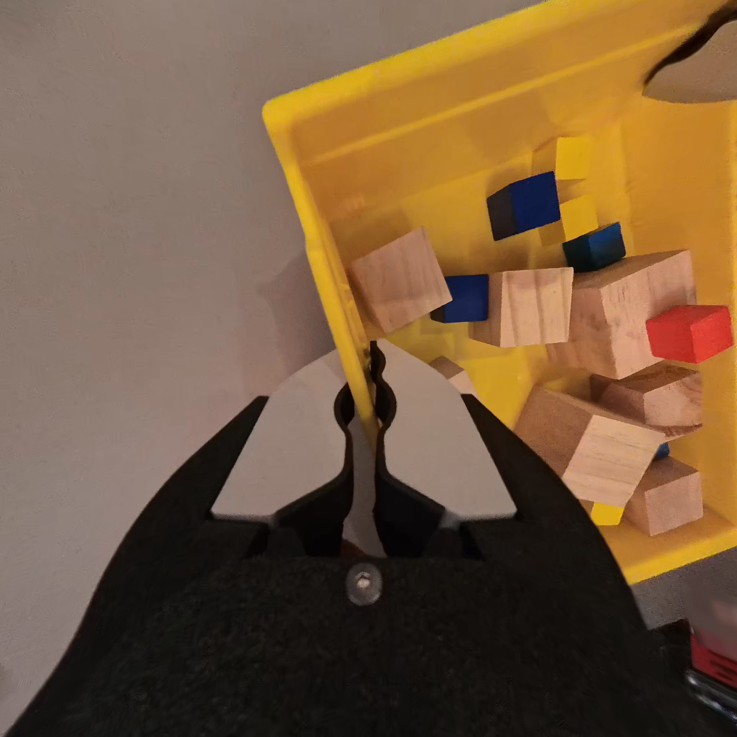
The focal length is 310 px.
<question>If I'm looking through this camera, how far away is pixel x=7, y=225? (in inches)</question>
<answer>7 in.</answer>
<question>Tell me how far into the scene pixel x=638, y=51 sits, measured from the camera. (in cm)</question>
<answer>11 cm.</answer>
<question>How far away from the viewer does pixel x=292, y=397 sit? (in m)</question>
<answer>0.09 m.</answer>
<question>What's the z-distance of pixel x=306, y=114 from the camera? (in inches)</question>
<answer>3 in.</answer>
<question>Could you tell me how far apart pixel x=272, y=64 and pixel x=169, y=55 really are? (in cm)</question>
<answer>5 cm.</answer>
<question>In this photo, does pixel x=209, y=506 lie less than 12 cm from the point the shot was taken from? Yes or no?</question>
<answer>Yes.</answer>
